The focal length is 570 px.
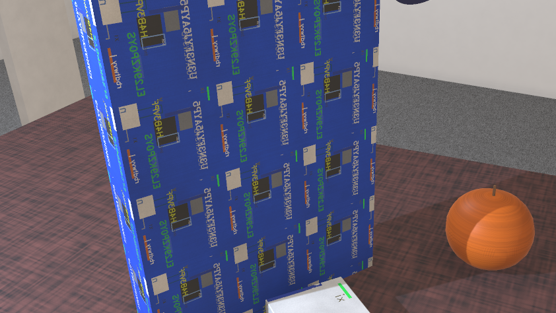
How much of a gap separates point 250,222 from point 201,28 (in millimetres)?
159

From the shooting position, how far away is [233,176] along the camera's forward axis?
1.398 feet

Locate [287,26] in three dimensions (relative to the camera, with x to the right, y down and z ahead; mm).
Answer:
(7, -91, 403)

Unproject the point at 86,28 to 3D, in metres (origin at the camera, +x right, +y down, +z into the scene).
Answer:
(-0.121, -0.081, 0.362)

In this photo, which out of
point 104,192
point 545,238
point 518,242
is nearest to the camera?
point 518,242

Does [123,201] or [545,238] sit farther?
[545,238]

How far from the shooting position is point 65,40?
187.5cm

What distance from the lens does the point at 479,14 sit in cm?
260.7

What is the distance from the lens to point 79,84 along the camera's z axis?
1.958m

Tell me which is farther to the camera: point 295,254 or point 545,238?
point 545,238

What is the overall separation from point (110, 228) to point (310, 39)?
13.38 inches

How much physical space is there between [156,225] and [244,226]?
0.239 feet

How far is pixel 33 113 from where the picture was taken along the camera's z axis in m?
1.815

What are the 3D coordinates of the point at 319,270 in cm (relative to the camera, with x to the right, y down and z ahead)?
(3.7, 10.2, 51.2)

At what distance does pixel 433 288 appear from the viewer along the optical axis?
1.688ft

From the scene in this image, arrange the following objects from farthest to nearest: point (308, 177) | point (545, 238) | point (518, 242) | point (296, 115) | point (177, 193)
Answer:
1. point (545, 238)
2. point (518, 242)
3. point (308, 177)
4. point (296, 115)
5. point (177, 193)

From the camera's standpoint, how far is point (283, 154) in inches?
17.43

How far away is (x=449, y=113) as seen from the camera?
2470mm

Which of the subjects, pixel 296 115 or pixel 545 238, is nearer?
pixel 296 115

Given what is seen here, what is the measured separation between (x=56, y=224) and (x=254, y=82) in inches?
14.04

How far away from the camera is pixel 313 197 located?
0.475 m

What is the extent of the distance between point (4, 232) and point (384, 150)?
47.2 cm

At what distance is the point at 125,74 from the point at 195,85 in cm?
4.7
